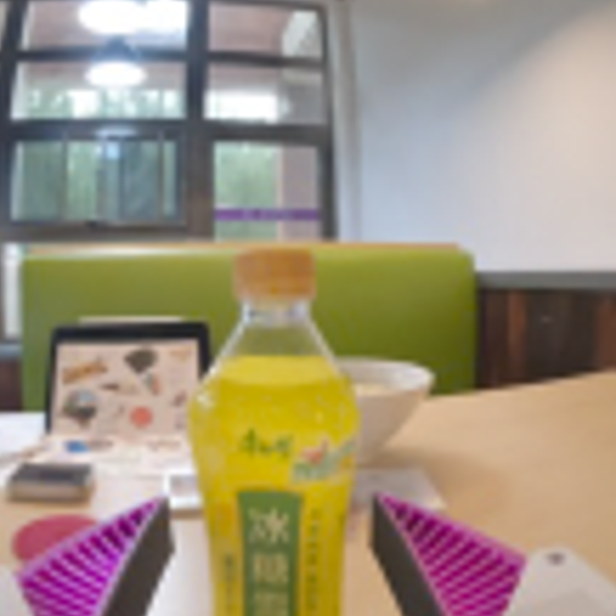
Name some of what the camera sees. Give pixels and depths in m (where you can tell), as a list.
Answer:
- white bowl [381, 404]: 0.482 m
- bottle [285, 505]

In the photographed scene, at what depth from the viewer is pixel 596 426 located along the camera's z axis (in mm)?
618

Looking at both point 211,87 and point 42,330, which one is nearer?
point 42,330

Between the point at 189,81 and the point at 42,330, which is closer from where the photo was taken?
the point at 42,330

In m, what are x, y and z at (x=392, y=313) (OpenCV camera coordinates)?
(0.255, 0.017, 1.472)

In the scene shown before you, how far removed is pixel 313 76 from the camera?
3.229 m

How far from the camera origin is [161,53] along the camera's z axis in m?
2.881

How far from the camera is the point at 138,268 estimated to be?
1288 millimetres

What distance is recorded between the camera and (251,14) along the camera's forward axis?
3.057 meters

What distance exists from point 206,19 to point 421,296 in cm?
265.3

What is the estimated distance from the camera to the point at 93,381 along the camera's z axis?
0.667m

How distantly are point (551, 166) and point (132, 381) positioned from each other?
1217 mm

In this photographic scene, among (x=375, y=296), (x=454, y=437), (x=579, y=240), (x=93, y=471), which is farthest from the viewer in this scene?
(x=375, y=296)

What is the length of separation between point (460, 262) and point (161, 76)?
240.5 centimetres

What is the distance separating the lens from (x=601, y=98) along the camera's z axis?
1.004 meters

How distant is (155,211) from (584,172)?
2532 mm

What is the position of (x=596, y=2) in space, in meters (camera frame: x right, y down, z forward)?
(0.772, -0.790, 0.923)

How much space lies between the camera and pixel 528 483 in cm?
46.2
